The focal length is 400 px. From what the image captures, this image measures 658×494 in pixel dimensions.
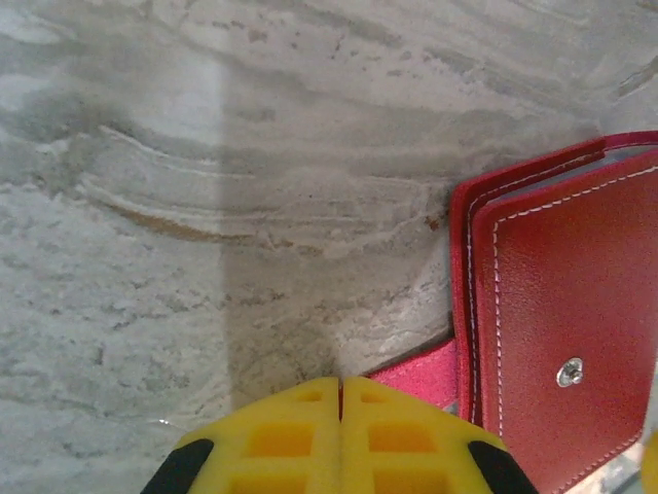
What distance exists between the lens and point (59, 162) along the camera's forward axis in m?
0.057

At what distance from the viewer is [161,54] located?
0.060 metres

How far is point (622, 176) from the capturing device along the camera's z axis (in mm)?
96

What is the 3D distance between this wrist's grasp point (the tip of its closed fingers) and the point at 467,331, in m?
0.035

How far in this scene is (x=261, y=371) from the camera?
83 mm

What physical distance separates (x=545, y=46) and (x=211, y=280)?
0.094m

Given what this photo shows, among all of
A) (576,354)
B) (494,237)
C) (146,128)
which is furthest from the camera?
(576,354)

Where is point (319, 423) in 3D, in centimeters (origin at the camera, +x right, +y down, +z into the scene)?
(-0.3, 3.0, 6.8)

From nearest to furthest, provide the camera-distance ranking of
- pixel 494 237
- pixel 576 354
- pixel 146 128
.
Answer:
1. pixel 146 128
2. pixel 494 237
3. pixel 576 354

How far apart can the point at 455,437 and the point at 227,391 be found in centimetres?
4.4

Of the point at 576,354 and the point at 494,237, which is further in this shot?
the point at 576,354

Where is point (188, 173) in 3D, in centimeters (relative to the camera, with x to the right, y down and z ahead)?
(-2.4, -1.2, 6.6)

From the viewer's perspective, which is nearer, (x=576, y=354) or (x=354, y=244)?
(x=354, y=244)

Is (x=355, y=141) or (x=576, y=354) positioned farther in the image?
(x=576, y=354)

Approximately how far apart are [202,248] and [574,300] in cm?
9.0

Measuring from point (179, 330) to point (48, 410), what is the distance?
23 mm

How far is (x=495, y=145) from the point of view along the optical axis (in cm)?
9.7

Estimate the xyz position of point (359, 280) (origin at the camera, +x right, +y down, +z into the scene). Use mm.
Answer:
(6, 7, 89)

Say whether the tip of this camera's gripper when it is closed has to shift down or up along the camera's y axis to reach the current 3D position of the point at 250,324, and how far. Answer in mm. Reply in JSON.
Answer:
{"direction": "up", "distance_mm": 20}

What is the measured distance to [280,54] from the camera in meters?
0.068

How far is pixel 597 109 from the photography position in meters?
0.112

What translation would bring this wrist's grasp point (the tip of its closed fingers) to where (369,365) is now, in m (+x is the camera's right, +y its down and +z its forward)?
(0.007, -0.007, 0.004)

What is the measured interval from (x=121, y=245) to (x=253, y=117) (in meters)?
0.030

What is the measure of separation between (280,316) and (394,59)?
2.19 inches

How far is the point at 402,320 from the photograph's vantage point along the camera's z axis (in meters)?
0.098

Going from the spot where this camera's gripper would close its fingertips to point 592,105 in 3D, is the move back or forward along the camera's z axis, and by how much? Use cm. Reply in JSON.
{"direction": "forward", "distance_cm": 1.7}

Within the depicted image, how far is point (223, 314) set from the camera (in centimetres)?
7.6
